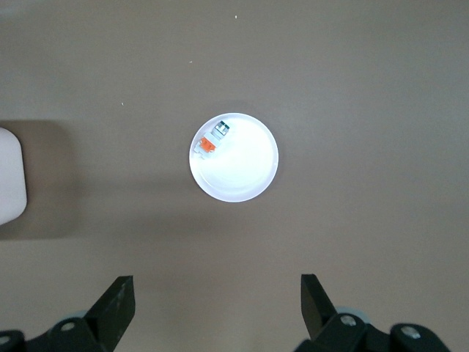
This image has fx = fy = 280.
For the pink plate at (245, 172), the width is 18.5 cm.
The pink plate at (245, 172) is at a depth of 60.2 cm.
